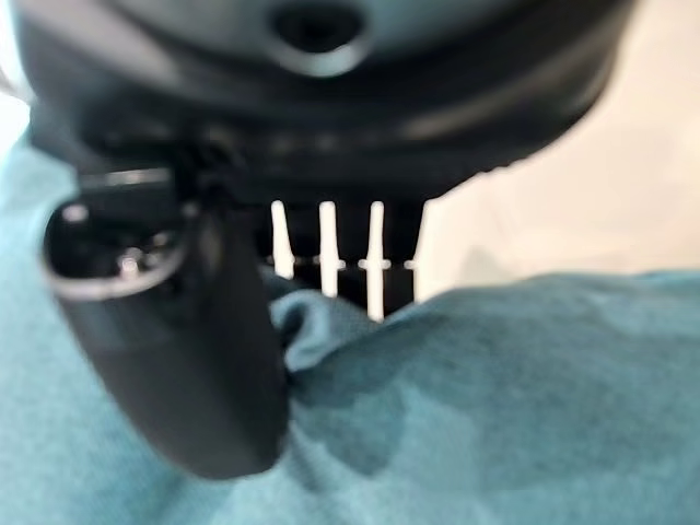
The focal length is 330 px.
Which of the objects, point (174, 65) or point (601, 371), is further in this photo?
point (601, 371)

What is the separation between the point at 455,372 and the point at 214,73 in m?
0.091

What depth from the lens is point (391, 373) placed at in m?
0.098

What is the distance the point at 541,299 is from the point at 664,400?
0.129 ft

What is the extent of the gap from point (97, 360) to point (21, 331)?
7.5 centimetres

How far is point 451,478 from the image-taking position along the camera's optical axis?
0.089 meters

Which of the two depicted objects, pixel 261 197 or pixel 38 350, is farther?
pixel 38 350

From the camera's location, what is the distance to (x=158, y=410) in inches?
2.64

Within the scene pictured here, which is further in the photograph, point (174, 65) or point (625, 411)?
point (625, 411)

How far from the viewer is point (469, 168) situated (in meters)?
0.065

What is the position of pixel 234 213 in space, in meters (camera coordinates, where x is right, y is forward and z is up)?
(-0.023, 0.067, 0.012)

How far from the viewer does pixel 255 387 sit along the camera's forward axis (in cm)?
7.5

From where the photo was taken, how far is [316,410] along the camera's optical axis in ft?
0.319

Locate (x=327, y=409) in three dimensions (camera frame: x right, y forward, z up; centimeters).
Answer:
(-0.6, 9.7, -4.0)

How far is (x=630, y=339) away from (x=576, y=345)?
18 mm

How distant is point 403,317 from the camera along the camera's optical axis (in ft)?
0.358

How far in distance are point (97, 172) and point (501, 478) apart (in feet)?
0.372

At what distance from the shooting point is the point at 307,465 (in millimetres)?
94

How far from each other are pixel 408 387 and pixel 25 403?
0.398 feet

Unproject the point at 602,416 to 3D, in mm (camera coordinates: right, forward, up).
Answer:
(68, 89, -38)

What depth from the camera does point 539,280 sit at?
0.395ft

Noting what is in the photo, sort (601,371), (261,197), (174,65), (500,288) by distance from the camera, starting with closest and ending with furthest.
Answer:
1. (174,65)
2. (261,197)
3. (601,371)
4. (500,288)

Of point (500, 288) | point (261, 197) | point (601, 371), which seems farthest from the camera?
point (500, 288)
